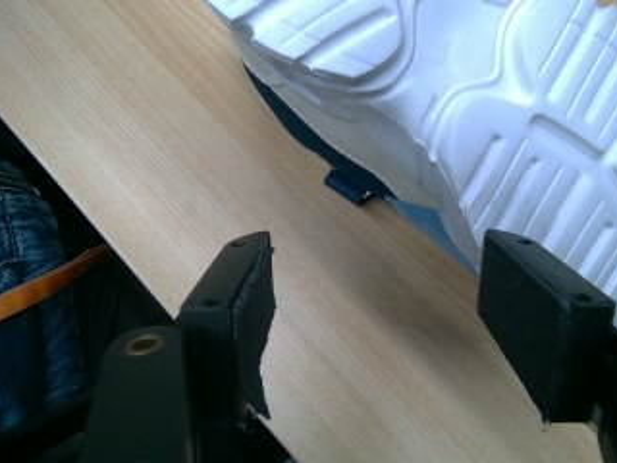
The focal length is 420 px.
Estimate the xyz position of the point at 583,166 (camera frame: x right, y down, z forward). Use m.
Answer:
(0.090, -0.021, 0.130)

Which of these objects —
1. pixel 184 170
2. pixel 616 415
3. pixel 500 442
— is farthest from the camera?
pixel 184 170

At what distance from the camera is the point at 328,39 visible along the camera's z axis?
0.353 ft

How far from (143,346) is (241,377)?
17mm

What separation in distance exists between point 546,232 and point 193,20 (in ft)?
0.687

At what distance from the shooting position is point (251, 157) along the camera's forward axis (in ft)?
0.710

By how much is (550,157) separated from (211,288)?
4.35 inches

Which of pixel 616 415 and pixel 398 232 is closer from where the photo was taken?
pixel 616 415

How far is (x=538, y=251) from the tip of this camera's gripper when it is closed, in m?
0.041

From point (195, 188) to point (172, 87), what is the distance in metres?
0.058

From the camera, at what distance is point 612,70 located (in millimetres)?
127

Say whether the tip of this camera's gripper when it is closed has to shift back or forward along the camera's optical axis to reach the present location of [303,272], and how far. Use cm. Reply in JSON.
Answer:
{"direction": "forward", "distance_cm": 9.2}

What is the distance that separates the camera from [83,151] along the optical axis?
0.751ft

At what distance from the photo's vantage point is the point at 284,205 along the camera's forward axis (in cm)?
21.0

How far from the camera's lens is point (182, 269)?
0.693 feet

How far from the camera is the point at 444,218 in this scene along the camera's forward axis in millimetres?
136

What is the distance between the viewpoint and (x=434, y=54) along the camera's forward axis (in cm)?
12.2

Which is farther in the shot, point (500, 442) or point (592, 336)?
point (500, 442)

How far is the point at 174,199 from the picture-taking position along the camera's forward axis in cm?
21.8

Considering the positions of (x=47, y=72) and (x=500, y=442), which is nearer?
(x=500, y=442)

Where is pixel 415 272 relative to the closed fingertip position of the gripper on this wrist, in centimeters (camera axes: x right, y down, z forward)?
(3.3, 1.3, 8.5)

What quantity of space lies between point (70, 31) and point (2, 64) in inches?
1.61

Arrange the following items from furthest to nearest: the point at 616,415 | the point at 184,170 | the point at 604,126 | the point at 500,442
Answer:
the point at 184,170 → the point at 500,442 → the point at 604,126 → the point at 616,415

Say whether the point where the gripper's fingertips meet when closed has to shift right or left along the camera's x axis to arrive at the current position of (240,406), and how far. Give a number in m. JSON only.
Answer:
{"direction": "left", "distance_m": 0.030}

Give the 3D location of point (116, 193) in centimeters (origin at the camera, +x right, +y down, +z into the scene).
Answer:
(-9.8, -1.9, 22.3)

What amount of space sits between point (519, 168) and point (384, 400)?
4.73 inches

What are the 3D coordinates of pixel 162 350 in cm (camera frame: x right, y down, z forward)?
(-2.2, 1.8, 6.6)
